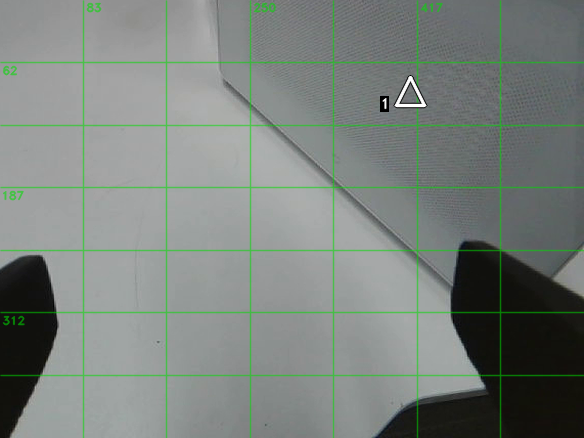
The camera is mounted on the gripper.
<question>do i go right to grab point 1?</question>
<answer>Yes.</answer>
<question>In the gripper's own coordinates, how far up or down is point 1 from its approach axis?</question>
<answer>I'd say 0.2 inches up.</answer>
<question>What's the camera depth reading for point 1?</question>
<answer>12.7 inches from the camera.</answer>
